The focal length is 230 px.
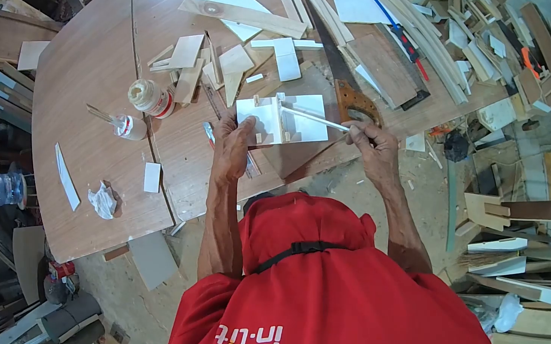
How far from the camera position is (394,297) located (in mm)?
204

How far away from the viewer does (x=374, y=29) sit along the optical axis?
1.765ft

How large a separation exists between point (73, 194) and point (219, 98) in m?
0.66

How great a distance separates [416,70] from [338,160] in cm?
36.3

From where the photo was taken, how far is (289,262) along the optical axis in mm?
348

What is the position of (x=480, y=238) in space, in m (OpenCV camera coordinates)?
(1.712, 0.540, 1.305)

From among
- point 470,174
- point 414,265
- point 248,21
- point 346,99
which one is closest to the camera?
point 414,265

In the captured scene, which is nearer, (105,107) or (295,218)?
(295,218)

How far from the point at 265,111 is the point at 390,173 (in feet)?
0.77

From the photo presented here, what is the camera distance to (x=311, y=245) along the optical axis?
0.38 m

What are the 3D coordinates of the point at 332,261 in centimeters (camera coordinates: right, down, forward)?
(8.2, 12.9, 30.9)

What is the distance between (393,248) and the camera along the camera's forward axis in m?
0.36

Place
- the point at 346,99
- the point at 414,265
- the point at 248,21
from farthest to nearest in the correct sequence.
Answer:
the point at 248,21
the point at 346,99
the point at 414,265

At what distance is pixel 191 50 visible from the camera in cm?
57.0

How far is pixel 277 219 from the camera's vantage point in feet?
1.60

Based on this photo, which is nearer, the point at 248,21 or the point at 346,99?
the point at 346,99

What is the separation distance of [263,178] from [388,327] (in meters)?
0.44

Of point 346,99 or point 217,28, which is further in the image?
point 217,28

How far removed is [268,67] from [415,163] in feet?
3.89

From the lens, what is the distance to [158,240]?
1235mm

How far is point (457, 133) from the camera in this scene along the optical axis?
3.897 ft

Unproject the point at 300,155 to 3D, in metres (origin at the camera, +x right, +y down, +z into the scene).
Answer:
(0.057, -0.038, 0.535)

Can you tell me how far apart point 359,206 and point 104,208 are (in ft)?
4.17
